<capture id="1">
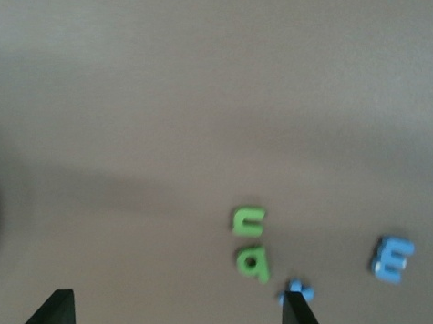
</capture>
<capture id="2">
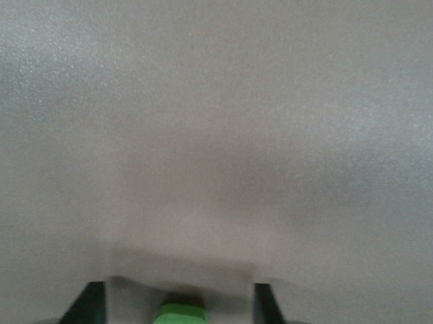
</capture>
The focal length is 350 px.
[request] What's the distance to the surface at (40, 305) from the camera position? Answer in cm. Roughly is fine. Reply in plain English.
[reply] The depth of the surface at (40, 305) is 16 cm.
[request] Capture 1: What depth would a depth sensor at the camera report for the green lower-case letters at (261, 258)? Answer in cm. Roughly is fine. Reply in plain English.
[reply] From the lens, the green lower-case letters at (261, 258) is about 30 cm away.
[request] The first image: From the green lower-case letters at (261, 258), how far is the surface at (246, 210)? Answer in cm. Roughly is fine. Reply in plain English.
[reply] In the real scene, the green lower-case letters at (261, 258) and the surface at (246, 210) are separated by 4 cm, point to point.
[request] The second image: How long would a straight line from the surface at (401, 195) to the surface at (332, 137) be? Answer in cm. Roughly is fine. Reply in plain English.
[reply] The actual distance between the surface at (401, 195) and the surface at (332, 137) is close to 4 cm.
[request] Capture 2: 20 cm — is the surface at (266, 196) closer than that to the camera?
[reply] Yes
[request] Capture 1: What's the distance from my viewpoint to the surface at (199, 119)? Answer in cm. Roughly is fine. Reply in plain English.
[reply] The camera is separated from the surface at (199, 119) by 28 cm.
